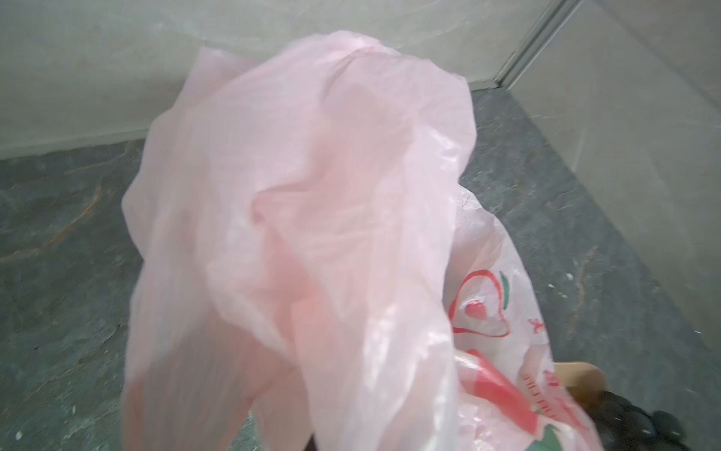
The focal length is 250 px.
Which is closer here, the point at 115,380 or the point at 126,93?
the point at 115,380

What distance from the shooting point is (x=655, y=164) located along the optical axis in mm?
465

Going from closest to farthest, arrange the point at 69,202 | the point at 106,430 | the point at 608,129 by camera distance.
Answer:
1. the point at 106,430
2. the point at 69,202
3. the point at 608,129

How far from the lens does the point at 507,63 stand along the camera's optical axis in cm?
59.5

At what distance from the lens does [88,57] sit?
10.29 inches

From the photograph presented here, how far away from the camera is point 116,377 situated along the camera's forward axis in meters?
0.228

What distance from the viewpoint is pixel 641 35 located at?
0.435 metres

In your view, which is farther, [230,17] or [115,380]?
[230,17]

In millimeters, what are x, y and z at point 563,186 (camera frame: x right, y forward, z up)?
(402, 498, 53)

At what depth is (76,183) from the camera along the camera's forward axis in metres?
0.285

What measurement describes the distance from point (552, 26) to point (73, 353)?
0.868 metres

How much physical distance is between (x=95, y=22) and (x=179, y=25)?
0.229 feet

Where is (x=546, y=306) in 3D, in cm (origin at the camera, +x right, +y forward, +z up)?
(27.5, 37.2, -12.6)

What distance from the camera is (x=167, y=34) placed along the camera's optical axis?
0.274m

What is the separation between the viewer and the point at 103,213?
280mm

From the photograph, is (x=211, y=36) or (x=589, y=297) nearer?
(x=211, y=36)

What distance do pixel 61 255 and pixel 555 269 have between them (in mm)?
637

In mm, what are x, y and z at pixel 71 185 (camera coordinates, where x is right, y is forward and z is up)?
(-325, 283, 31)

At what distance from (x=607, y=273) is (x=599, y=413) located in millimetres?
263

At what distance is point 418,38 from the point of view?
0.425 meters

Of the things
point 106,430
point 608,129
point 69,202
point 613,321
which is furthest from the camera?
point 608,129

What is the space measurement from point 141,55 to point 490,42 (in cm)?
58.3
